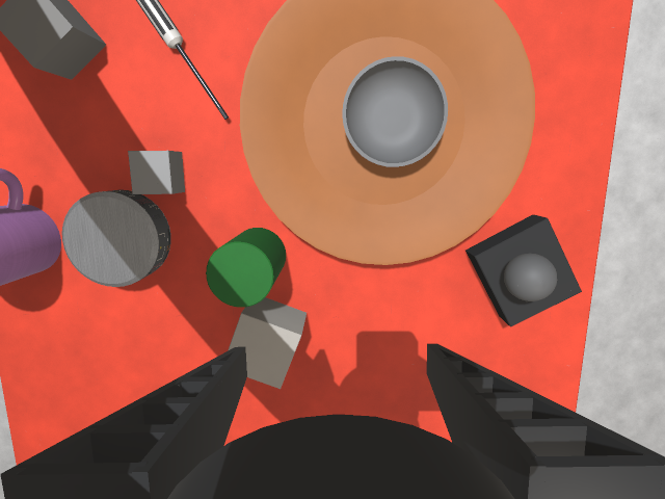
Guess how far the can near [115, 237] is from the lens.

13.6 inches

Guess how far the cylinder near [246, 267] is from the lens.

12.1 inches

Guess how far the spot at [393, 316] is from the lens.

15.4 inches

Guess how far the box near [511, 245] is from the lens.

13.7 inches

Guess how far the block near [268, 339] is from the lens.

13.4 inches

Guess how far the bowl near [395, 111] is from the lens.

13.6 inches

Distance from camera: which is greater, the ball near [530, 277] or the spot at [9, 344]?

the spot at [9, 344]

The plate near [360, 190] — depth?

14.3 inches

